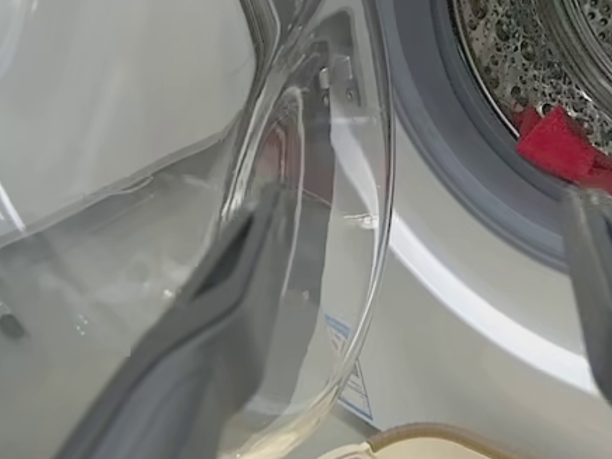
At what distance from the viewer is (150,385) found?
76 millimetres

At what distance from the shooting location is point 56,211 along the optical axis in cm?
22.4

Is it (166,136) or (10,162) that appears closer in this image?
(10,162)

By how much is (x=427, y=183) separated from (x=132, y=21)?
0.298 metres

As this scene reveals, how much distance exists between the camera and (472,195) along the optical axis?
1.520ft

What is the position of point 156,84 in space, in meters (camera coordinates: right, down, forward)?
(-0.052, -0.051, 0.245)

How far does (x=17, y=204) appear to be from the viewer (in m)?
0.215

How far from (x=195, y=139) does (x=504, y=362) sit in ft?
1.063

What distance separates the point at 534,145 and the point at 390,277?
0.154 metres

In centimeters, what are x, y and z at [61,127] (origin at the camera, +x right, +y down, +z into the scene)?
(-7.5, -3.2, 22.3)

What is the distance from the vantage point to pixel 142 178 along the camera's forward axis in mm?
244

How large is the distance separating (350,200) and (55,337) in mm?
137

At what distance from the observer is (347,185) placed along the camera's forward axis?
12.47 inches

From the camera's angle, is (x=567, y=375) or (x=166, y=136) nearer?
(x=166, y=136)

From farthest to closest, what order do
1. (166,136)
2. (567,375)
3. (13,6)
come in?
(567,375) → (166,136) → (13,6)

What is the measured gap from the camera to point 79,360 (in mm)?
239

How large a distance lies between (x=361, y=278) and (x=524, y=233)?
0.537 feet

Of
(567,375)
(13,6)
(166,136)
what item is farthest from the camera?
(567,375)

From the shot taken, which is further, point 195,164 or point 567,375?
point 567,375

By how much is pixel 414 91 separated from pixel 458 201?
8.2 cm

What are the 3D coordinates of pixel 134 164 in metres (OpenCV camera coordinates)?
(-0.057, -0.022, 0.242)

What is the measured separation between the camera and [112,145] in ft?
0.774

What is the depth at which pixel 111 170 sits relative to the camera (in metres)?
0.237
